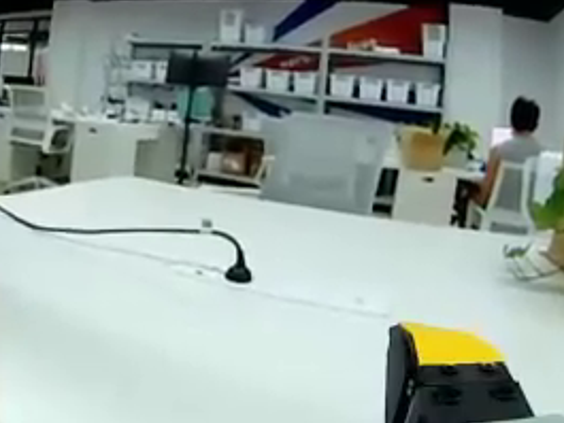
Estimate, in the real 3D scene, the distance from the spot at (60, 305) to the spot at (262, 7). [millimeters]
The distance is about 5347 mm.

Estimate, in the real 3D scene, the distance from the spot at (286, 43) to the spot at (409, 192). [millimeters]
The distance is about 3041 mm.

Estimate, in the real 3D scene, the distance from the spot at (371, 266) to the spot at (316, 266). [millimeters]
The distance is about 104 mm.

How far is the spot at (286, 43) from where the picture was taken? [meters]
Approximately 5.147 m.

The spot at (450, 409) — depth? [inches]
3.3 in from the camera.

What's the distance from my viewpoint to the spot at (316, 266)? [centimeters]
I'd say 72.2 cm.

